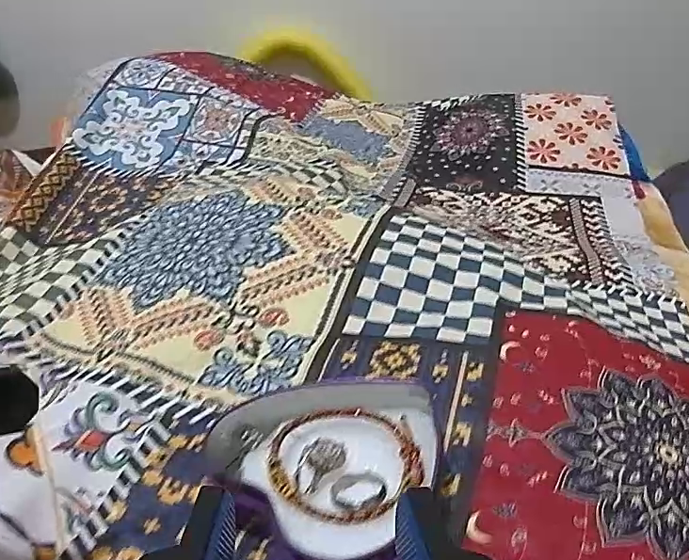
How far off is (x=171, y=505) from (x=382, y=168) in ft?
1.683

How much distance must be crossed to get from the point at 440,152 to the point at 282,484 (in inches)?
22.39

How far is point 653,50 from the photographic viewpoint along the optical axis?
1.223 metres

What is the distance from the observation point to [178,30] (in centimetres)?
141.8

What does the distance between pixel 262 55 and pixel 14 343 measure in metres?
1.257

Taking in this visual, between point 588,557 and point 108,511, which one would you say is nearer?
point 588,557

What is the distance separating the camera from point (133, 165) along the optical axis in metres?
0.618

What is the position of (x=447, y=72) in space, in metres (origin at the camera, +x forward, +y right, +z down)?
(1.385, 0.260, -0.524)

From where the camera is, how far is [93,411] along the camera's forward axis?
0.913ft

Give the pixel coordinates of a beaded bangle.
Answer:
(402,465)

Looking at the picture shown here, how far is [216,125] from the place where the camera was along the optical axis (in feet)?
2.126

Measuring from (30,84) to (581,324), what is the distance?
1769 millimetres

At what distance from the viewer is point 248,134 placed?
2.094 feet

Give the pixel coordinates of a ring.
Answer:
[359,490]

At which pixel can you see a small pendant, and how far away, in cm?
(320, 457), 22.9 cm

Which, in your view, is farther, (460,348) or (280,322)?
(280,322)

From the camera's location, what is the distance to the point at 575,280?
43.3 centimetres

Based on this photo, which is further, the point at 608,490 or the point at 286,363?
the point at 286,363

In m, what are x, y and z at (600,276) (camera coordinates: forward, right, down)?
(0.442, 0.207, -0.008)

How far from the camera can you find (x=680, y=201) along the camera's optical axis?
1228 mm
